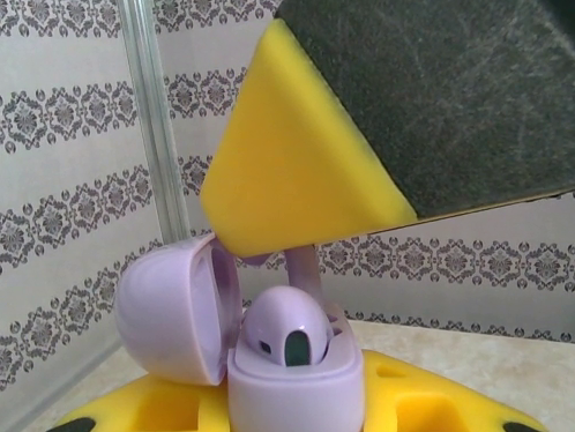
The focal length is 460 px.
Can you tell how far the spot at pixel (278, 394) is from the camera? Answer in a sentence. The z-distance from the camera to the spot at pixel (278, 394) is 5.9 cm.
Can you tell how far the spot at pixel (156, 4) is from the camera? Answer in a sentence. The z-distance from the camera to the spot at pixel (156, 4) is 70.0 cm.
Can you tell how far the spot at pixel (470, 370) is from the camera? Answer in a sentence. The z-distance from the camera to the spot at pixel (470, 370) is 54.1 cm.
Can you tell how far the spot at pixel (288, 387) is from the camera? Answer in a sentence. The z-distance from the camera to the spot at pixel (288, 387) is 5.9 cm.
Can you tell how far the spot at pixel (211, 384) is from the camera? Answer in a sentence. The z-distance from the camera to the spot at pixel (211, 384) is 6.8 cm.
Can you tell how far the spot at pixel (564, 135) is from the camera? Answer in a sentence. The z-distance from the camera to the spot at pixel (564, 135) is 5.5 cm.
